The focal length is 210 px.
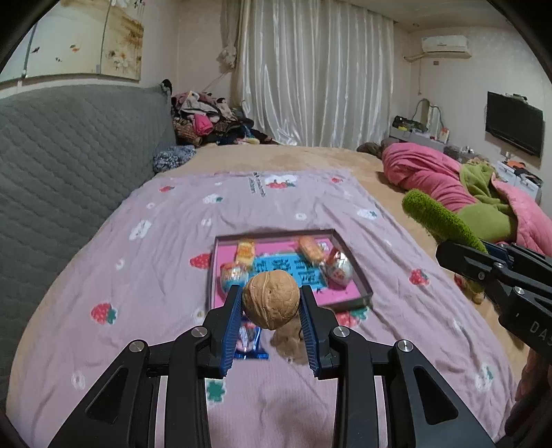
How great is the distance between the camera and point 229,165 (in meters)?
1.094

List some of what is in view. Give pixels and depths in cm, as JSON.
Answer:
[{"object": "tray", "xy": [358, 275], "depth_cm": 42.7}, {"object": "round walnut", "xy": [271, 299], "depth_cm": 10.5}]

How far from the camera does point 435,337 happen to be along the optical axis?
0.926 feet

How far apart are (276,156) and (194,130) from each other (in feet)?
2.668

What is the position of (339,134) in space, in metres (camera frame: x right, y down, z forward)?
(0.915, -1.378, 2.569)

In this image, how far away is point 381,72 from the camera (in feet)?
6.800

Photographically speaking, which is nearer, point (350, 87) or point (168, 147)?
point (168, 147)

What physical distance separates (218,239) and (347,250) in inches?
12.28

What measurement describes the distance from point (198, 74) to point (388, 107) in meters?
2.672

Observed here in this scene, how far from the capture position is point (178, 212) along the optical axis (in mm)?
634

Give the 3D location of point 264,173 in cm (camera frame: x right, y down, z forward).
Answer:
(-3.9, -28.5, 94.2)

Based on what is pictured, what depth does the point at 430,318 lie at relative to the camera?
322mm

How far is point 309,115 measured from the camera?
2.345m

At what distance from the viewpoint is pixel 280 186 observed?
81.8 centimetres

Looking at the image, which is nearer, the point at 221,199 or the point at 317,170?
the point at 221,199

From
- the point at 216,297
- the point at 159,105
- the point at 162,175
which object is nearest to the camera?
the point at 216,297

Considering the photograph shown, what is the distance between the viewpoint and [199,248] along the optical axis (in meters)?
0.506

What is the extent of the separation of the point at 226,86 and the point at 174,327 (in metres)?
2.707
